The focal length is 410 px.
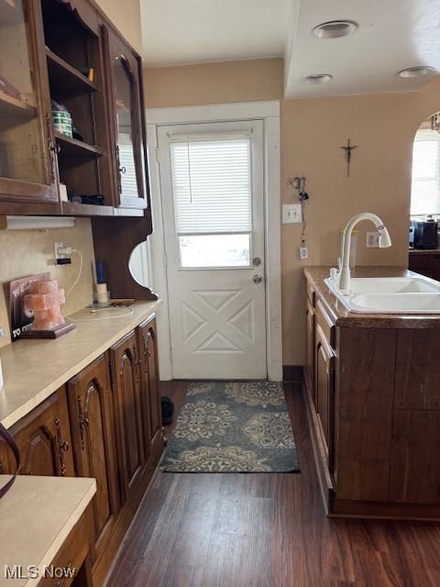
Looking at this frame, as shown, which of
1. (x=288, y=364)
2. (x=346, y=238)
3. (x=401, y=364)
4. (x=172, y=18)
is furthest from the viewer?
(x=288, y=364)

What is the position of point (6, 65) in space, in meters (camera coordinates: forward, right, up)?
(1.22, -0.63, 0.68)

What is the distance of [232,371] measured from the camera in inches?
137

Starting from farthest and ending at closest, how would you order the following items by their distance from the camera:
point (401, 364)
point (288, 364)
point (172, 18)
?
point (288, 364), point (172, 18), point (401, 364)

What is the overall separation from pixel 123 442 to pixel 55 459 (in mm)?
559

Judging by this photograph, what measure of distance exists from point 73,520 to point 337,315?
1247 millimetres

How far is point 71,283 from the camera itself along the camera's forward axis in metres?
2.05

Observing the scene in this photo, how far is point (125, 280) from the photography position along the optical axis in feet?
7.49

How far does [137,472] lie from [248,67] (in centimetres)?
281

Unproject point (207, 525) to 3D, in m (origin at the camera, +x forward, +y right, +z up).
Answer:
(1.84, -0.06, -1.04)

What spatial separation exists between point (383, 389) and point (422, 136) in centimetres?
408

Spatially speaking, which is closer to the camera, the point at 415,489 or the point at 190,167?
the point at 415,489

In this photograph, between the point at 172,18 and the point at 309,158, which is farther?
the point at 309,158

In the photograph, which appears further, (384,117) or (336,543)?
(384,117)

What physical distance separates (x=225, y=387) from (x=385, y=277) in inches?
59.9

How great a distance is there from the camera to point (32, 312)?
162 cm

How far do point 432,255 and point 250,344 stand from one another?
6.71ft

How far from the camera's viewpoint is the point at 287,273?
3.28 metres

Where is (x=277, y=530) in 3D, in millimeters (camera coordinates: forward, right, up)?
(1800, 251, -1036)

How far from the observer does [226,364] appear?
137 inches

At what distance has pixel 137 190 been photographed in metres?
2.16

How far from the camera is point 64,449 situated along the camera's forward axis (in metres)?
1.24

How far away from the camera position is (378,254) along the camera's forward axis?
318cm
